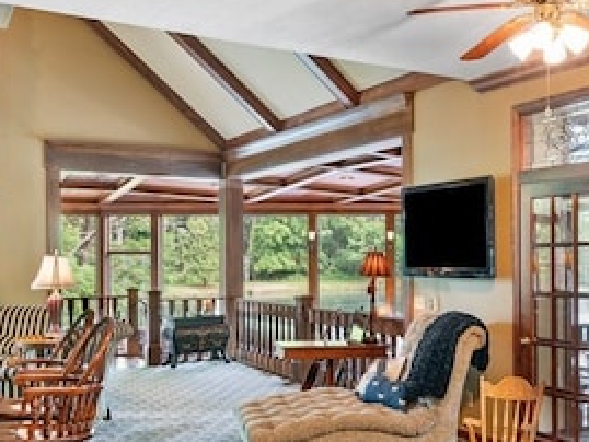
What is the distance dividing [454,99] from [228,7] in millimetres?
2387

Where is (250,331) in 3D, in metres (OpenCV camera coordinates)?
(-0.53, 1.44, 10.00)

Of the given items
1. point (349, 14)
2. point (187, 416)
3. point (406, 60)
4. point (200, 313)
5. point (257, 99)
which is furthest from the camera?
point (200, 313)

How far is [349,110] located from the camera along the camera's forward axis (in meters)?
7.53

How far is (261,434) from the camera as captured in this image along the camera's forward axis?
4715 mm

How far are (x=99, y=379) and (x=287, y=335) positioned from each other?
5.46 metres

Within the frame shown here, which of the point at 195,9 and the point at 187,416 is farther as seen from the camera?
the point at 187,416

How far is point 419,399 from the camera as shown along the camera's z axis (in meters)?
5.03

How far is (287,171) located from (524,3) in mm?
6913

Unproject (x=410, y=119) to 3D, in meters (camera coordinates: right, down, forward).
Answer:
(1.01, -0.88, 6.51)

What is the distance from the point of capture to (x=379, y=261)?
270 inches

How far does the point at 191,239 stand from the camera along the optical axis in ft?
50.4

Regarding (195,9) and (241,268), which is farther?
(241,268)

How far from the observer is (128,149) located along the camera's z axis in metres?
10.2

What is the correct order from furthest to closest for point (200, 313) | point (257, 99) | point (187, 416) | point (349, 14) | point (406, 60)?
point (200, 313) → point (257, 99) → point (187, 416) → point (406, 60) → point (349, 14)

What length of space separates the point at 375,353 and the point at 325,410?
118 centimetres

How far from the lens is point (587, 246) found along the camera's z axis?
15.2ft

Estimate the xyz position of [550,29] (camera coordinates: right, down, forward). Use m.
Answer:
(1.04, -0.78, 2.99)

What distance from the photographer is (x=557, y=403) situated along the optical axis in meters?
4.88

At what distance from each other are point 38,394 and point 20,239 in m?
6.71

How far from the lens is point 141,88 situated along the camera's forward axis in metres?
10.4

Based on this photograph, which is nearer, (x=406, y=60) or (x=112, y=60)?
(x=406, y=60)

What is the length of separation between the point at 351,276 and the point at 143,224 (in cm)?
465
